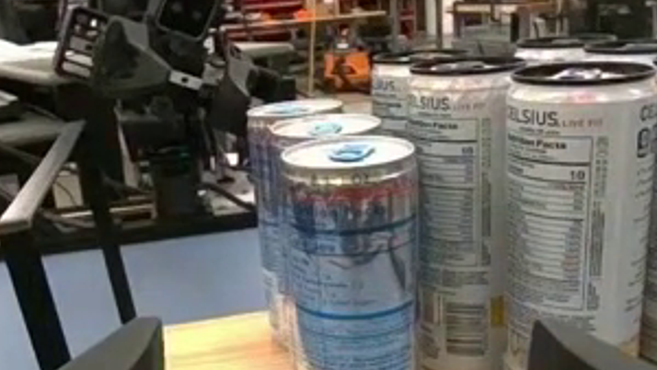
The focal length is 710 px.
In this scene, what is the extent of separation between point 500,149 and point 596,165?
0.163ft

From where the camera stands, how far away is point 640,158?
0.284m

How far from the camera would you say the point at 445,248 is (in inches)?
13.67

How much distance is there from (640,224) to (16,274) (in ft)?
0.785

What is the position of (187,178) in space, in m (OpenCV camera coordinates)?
(-0.156, -0.007, 0.771)

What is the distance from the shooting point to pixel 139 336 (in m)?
0.093

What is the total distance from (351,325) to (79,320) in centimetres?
29.8

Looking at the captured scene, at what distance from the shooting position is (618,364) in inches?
3.48

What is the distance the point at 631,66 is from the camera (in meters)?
0.299

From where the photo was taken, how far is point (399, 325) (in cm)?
28.9

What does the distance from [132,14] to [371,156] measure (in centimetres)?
35.8

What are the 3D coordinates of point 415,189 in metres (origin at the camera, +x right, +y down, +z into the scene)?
(0.033, 0.002, 0.280)

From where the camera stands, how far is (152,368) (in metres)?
0.089

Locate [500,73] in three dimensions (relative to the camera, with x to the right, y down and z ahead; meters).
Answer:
(0.076, -0.049, 0.324)

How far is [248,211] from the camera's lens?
75.5 cm

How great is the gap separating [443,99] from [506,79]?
0.096 ft

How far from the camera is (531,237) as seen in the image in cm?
29.4

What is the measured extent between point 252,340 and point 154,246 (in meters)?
0.320
